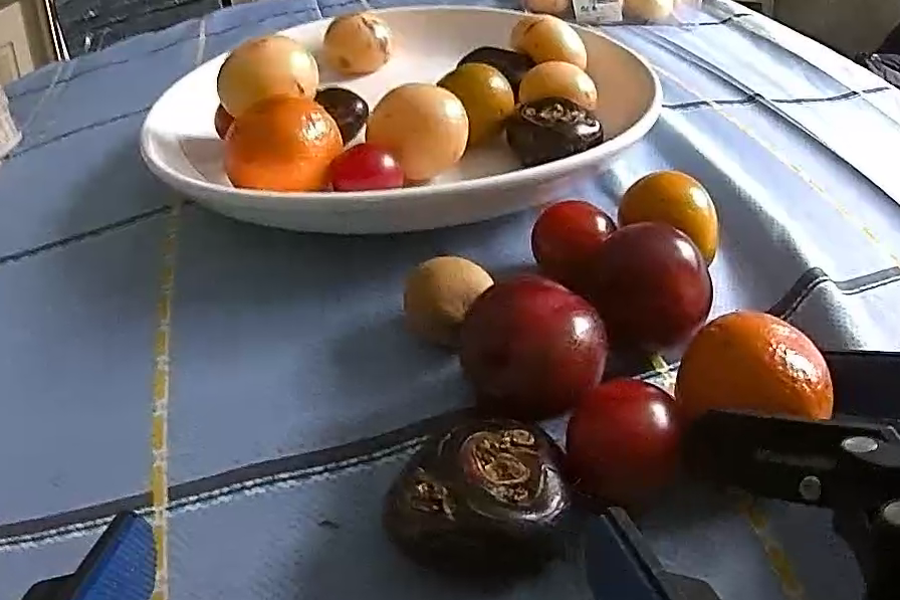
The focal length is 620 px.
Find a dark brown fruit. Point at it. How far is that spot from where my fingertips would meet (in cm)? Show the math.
Where the fingertips would meet: at (372, 511), depth ≈ 13.1 cm
Dark brown fruit: at (478, 498), depth ≈ 13.2 cm
Forward = object depth - fingertip depth = 13.2 - 13.1 = 0.1 cm
Right of the fingertips ≈ 2.3 cm
Down from the fingertips ≈ -0.2 cm
Total distance = √(forward² + right² + down²) = √(0.1² + 2.3² + (-0.2)²) = 2.3 cm
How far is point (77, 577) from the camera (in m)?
0.09
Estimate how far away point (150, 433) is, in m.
0.18
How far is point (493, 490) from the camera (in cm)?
13.4
